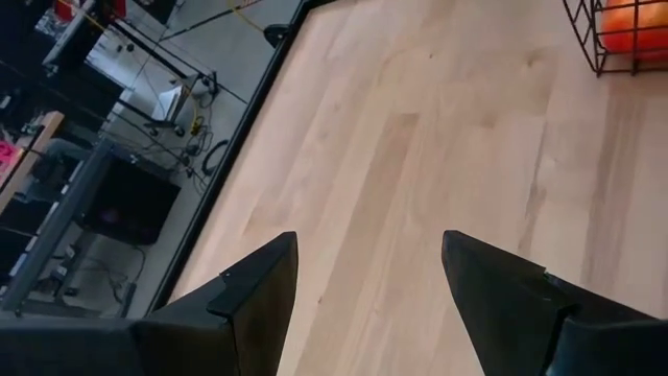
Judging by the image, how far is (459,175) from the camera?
35.8 centimetres

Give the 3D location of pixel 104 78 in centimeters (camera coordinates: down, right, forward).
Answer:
(-96.9, -199.3, 287.8)

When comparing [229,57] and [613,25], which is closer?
[613,25]

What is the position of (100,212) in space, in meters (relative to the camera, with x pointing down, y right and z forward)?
(0.140, -1.582, 2.246)

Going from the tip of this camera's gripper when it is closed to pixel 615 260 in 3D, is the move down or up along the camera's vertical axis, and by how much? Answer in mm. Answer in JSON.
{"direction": "down", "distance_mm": 33}

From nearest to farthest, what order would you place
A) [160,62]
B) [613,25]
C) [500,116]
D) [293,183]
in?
[613,25], [500,116], [293,183], [160,62]

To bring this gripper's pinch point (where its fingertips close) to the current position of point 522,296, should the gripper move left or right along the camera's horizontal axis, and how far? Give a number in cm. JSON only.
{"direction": "right", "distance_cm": 2.7}

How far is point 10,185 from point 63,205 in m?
0.283

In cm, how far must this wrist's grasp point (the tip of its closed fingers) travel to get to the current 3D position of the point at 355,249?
28.8

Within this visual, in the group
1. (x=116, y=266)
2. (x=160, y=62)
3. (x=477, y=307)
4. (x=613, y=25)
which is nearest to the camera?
(x=477, y=307)

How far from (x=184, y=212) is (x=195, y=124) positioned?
90.2cm

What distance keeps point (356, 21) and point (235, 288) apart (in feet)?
2.055

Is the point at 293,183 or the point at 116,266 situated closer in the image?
the point at 293,183

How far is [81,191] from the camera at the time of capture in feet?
7.413

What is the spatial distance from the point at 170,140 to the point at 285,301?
11.240 feet

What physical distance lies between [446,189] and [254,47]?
308.0cm

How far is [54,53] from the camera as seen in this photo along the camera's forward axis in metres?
2.445

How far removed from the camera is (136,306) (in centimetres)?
227.7

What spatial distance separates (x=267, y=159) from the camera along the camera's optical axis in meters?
0.572

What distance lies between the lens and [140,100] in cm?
321.4

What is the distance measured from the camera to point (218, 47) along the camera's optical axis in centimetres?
350.9

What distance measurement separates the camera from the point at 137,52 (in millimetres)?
3197

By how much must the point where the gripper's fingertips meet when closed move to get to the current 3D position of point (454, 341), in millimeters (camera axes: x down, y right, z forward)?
(111, 92, 184)

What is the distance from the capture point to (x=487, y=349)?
8.1 cm

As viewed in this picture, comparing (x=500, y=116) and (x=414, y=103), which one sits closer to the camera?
(x=500, y=116)

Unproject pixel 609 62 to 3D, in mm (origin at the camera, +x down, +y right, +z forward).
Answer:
(-124, 261, 321)

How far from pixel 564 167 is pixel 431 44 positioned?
25.8 cm
